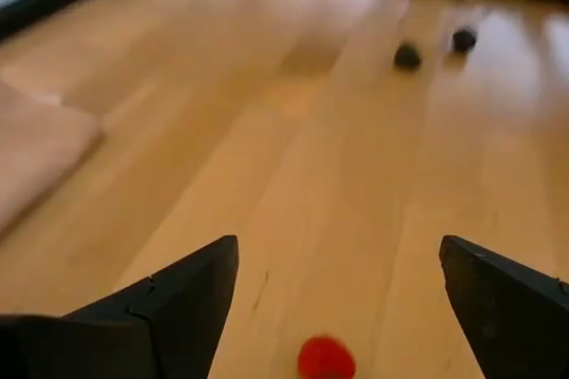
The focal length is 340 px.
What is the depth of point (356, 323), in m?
0.18
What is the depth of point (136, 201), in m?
0.22
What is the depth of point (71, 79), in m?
0.29
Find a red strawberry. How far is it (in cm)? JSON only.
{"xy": [325, 358], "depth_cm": 17.1}
